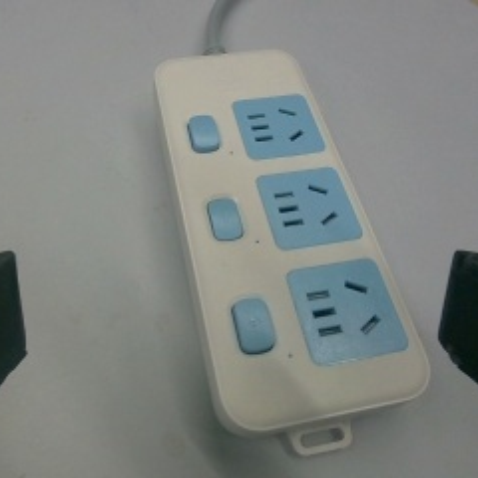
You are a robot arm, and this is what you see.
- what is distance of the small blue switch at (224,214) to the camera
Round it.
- 16 centimeters
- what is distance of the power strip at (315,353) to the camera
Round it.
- 14 centimeters
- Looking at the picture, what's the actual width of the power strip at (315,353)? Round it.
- 7 centimeters
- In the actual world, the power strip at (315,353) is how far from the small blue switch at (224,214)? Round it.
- 6 centimeters
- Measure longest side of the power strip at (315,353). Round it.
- 17 centimeters
